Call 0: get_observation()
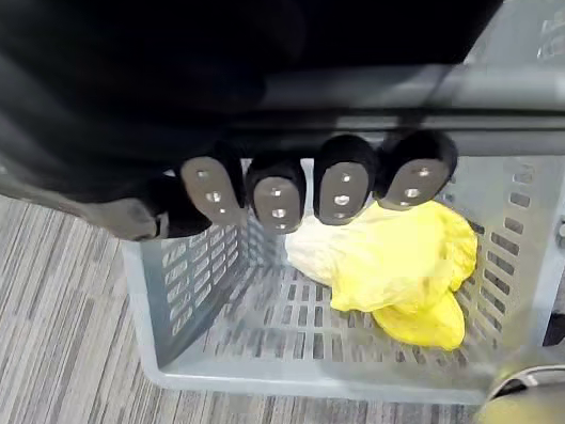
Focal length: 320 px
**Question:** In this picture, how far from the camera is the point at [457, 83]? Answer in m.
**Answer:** 0.069 m

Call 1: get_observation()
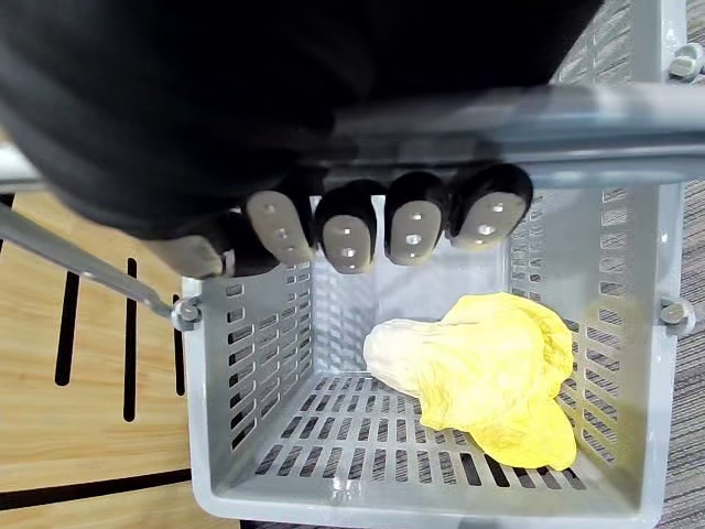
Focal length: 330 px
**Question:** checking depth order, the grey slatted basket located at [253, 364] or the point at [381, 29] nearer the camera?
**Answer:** The point at [381, 29]

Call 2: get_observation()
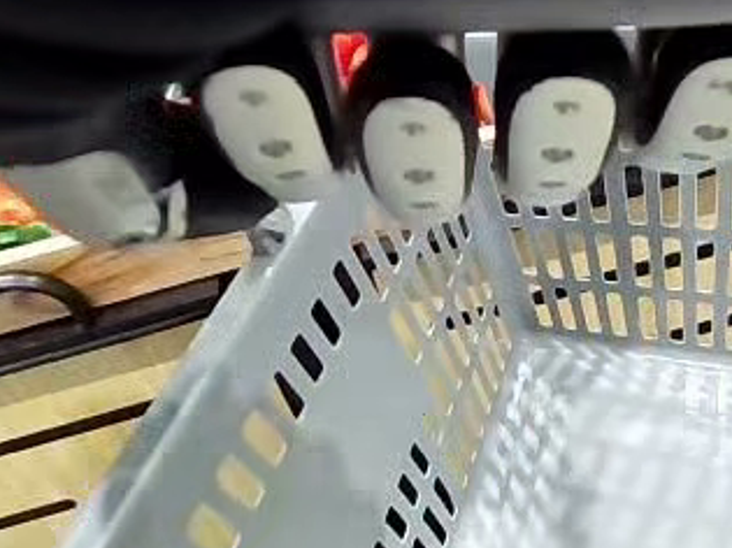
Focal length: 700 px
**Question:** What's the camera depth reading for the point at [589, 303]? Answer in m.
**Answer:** 0.402 m

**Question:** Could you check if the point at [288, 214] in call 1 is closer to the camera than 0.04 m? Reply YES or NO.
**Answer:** NO

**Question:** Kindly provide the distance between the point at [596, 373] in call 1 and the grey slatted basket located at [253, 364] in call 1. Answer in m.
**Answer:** 0.234 m

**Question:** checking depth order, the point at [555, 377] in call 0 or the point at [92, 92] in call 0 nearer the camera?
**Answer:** The point at [92, 92] in call 0

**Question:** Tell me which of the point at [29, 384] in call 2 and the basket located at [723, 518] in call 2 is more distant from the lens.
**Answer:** The point at [29, 384] in call 2

